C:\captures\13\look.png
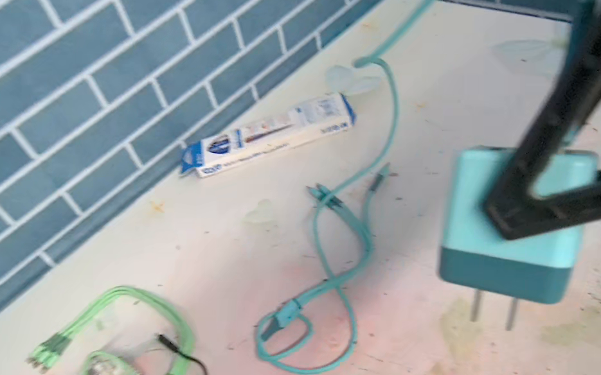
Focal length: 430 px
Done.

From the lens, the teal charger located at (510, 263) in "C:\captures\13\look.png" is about 14.8 centimetres away.
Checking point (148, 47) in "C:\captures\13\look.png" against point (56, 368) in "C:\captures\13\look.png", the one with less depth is point (56, 368) in "C:\captures\13\look.png".
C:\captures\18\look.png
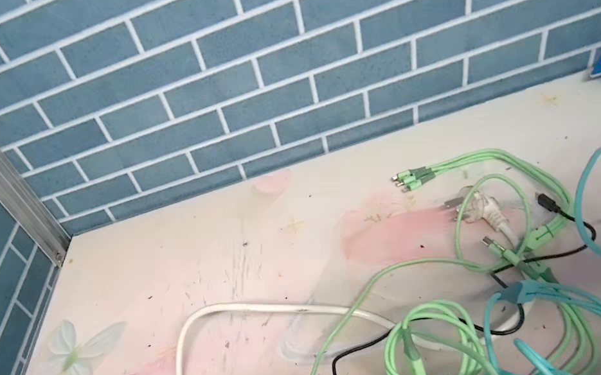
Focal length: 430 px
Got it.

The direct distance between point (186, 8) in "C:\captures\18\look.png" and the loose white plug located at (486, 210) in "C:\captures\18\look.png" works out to 38.3 centimetres.
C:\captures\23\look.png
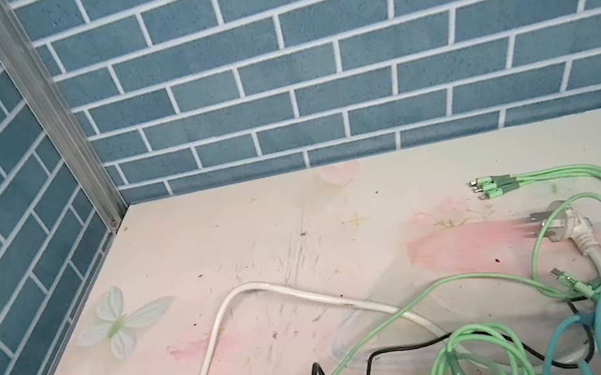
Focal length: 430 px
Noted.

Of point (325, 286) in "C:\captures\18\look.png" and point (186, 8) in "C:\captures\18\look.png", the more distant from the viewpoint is point (186, 8) in "C:\captures\18\look.png".
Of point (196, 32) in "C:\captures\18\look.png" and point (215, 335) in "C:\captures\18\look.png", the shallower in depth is point (215, 335) in "C:\captures\18\look.png".
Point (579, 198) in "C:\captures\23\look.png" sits 44.8 centimetres from the camera.
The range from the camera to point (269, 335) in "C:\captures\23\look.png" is 39.5 centimetres.
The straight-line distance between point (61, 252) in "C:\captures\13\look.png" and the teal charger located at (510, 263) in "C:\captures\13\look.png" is 51.4 centimetres.
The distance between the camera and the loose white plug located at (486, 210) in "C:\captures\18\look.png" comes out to 43.7 centimetres.
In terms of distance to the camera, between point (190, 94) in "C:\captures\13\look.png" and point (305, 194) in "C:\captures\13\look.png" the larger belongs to point (190, 94) in "C:\captures\13\look.png".
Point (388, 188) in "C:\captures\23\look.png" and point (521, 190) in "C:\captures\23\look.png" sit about 13.5 centimetres from each other.
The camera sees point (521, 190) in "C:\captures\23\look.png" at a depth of 47.5 centimetres.
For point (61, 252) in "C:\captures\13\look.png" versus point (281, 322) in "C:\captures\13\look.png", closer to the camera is point (281, 322) in "C:\captures\13\look.png".
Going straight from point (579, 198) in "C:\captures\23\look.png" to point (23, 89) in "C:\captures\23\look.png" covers 64.4 centimetres.
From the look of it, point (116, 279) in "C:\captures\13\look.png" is 43.4 centimetres from the camera.
